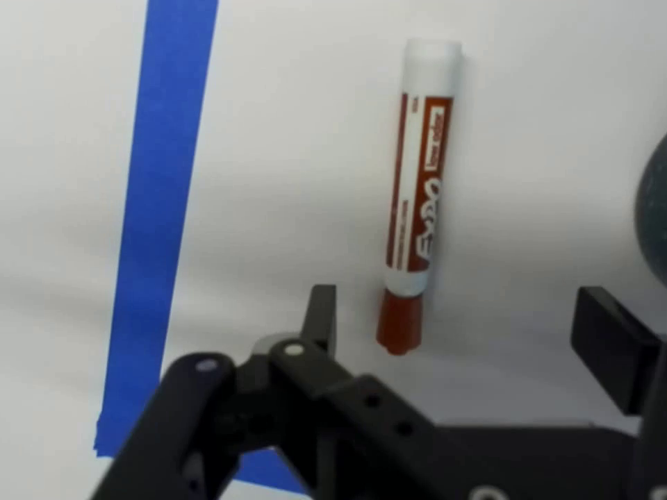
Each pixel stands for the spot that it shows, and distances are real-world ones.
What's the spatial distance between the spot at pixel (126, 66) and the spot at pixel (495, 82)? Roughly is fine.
13 cm
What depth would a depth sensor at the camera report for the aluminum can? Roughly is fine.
No aluminum can in view, so I can't say.
